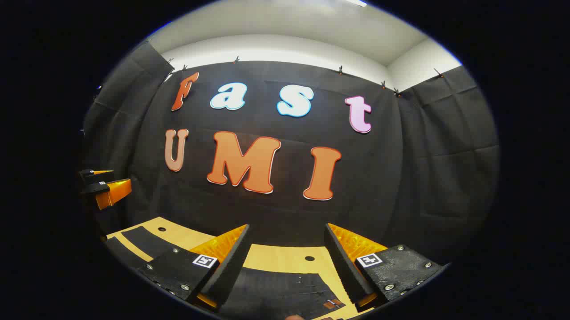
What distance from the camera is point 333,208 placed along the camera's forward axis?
2.335 feet

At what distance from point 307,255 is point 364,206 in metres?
0.46

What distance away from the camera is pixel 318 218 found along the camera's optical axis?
2.310ft

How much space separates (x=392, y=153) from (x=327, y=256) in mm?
818

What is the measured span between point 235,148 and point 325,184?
496mm

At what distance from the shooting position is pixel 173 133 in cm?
66.2

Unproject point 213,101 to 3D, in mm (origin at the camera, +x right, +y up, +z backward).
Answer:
(-437, 425, -699)

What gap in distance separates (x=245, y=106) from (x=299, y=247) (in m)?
0.96

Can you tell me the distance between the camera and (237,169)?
26.06 inches

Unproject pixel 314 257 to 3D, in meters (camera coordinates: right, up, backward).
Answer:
(0.148, -0.567, -0.598)

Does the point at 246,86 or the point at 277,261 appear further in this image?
the point at 246,86

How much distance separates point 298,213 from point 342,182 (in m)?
0.30

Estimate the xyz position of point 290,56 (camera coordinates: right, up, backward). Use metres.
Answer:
(0.028, 0.954, -0.814)

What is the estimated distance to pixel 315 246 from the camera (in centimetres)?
71.4

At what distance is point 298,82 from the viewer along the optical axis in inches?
29.50

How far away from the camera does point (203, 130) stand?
677mm

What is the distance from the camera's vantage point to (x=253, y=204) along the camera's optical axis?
2.192 feet

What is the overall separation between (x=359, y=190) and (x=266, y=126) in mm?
644

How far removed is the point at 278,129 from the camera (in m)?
0.70

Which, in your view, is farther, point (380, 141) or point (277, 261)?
point (380, 141)

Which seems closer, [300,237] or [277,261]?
[277,261]
